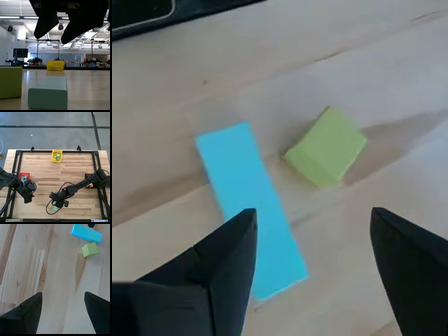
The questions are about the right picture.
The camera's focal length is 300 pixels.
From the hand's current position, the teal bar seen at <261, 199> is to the left.
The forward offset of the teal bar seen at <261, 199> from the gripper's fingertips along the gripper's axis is 4.5 cm.
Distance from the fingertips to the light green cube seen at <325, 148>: 5.8 cm.
